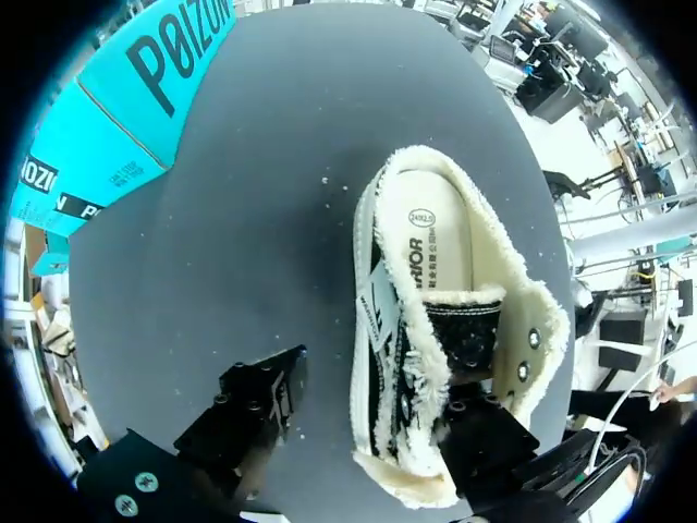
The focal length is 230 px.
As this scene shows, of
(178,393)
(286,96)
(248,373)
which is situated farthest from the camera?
(286,96)

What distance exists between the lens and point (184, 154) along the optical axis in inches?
5.90

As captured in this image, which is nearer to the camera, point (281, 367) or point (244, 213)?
point (281, 367)

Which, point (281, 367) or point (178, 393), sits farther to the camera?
point (178, 393)

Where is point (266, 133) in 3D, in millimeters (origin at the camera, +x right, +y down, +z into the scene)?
(-76, -115, 162)

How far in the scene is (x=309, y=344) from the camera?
15.0cm

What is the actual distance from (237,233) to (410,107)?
0.646 feet

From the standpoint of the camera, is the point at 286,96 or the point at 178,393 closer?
the point at 178,393

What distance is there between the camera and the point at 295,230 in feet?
0.516

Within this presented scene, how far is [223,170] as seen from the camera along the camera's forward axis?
6.06 inches

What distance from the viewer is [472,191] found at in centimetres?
12.0

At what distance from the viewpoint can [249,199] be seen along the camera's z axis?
15.5 centimetres

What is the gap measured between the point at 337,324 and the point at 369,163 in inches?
4.90

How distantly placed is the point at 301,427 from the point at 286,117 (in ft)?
0.844

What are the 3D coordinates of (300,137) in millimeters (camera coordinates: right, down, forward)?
(-46, -108, 165)

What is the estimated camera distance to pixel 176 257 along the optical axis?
0.467ft

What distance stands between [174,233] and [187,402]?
5.58 inches

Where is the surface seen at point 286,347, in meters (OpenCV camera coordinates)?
(-0.047, 0.055, 0.148)

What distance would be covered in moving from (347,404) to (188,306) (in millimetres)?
141

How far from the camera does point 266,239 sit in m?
0.154

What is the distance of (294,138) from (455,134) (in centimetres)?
15.5

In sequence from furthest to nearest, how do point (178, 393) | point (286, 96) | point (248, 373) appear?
point (286, 96) → point (178, 393) → point (248, 373)

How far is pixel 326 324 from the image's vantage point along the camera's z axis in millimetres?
154
